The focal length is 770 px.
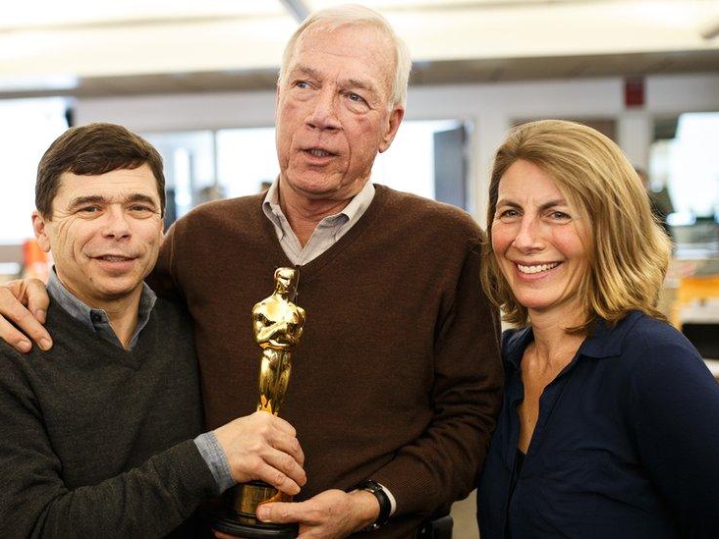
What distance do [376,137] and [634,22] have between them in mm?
5215

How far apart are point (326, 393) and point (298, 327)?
0.23 m

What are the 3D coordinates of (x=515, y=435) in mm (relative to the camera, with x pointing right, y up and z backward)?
(275, -294, -1383)

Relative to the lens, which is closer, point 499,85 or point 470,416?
point 470,416

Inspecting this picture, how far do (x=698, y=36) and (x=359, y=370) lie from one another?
550 centimetres

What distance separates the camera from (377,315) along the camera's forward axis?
141 centimetres

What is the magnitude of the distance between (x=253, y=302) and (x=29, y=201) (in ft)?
33.2

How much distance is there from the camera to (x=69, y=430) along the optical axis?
1.21m

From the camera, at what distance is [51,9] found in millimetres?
5456

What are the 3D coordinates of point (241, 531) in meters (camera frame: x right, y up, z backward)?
(-0.19, -0.42, -1.22)

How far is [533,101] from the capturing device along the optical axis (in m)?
8.82

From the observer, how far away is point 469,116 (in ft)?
29.2

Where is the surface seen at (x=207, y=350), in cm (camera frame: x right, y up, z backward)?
(-29, -15, -145)

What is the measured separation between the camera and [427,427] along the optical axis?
1.45 m

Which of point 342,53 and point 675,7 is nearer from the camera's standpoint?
point 342,53

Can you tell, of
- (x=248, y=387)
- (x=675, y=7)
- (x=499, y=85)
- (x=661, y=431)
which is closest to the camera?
(x=661, y=431)

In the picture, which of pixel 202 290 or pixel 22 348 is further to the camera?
pixel 202 290

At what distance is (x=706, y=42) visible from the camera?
5886 mm

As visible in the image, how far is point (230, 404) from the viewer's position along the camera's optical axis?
4.63 feet

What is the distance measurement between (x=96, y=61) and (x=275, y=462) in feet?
19.4

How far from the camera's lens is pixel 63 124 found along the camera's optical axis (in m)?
9.98

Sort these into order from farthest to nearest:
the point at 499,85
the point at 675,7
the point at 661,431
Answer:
the point at 499,85, the point at 675,7, the point at 661,431

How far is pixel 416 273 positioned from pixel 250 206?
378 millimetres
